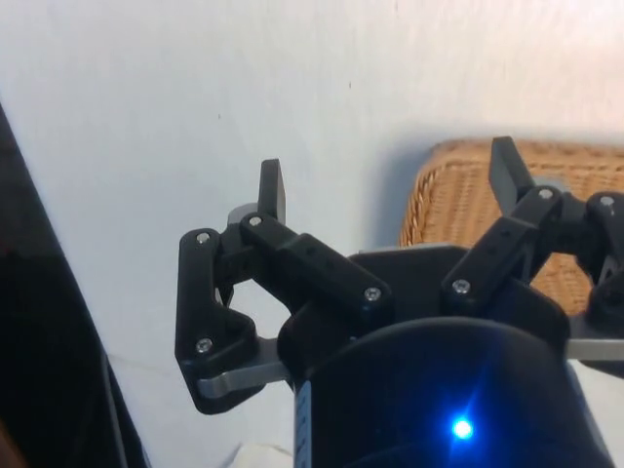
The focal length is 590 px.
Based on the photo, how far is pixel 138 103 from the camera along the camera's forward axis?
0.500 metres

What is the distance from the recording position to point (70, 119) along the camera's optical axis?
0.509 metres

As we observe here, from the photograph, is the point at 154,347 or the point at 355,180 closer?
the point at 355,180

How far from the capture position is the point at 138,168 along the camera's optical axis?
0.540 m

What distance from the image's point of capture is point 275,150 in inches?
20.86

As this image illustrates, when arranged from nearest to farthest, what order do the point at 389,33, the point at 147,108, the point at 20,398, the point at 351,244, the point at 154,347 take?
the point at 389,33 < the point at 147,108 < the point at 351,244 < the point at 154,347 < the point at 20,398

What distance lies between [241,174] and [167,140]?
7.1cm

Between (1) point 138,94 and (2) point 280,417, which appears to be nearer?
(1) point 138,94

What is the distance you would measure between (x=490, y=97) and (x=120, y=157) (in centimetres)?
32.6

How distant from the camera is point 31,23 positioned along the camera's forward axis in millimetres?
458

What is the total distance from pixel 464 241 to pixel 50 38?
404mm

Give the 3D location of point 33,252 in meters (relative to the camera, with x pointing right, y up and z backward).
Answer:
(-0.726, -0.019, -1.550)

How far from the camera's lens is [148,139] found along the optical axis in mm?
522

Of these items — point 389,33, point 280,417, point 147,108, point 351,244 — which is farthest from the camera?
point 280,417

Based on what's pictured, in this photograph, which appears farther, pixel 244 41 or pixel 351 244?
pixel 351 244

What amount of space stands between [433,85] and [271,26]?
140mm

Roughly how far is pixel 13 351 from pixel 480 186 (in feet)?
3.871

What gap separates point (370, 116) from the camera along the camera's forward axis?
0.510 meters

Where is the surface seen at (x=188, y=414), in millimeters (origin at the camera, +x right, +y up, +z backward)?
(-163, -222, -776)

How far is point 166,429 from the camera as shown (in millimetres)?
797

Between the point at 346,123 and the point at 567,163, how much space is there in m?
0.181

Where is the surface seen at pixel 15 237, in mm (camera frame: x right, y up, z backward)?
(-758, 18, -1519)

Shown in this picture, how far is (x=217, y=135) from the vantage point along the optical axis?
51.9 centimetres
